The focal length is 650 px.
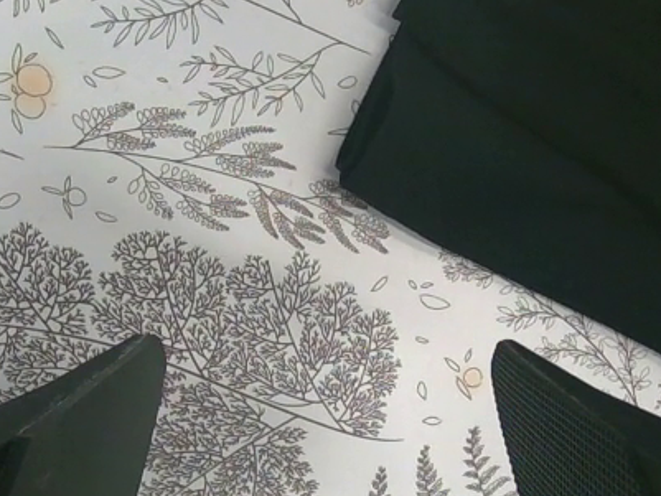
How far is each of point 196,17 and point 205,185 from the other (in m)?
0.052

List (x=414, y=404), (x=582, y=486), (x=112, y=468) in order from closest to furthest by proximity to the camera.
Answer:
(x=582, y=486) < (x=112, y=468) < (x=414, y=404)

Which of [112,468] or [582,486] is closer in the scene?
[582,486]

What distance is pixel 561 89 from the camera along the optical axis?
0.224 m

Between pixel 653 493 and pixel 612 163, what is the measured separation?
0.599ft

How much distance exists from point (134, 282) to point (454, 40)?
0.131m

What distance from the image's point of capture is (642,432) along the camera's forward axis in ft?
0.271

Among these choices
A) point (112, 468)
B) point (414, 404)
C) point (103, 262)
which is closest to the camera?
point (112, 468)

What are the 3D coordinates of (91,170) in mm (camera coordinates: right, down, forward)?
(-74, -24, 201)

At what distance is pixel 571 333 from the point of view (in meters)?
0.237

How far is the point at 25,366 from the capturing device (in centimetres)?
20.3

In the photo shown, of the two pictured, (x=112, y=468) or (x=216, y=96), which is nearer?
(x=112, y=468)

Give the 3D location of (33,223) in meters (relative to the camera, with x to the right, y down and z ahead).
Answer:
(-0.092, -0.008, 0.199)

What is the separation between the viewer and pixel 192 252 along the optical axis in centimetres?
20.9

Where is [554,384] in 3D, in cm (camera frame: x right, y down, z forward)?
(3.8, 2.3, 10.9)

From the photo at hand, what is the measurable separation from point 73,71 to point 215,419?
0.119 m

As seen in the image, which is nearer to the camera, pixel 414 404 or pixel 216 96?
pixel 216 96

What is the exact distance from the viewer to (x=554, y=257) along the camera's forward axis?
230mm

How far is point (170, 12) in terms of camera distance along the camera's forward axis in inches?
7.93

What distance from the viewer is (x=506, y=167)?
0.223 metres

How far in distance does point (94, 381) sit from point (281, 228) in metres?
0.112

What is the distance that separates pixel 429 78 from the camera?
0.711ft

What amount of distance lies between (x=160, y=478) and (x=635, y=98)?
0.692ft
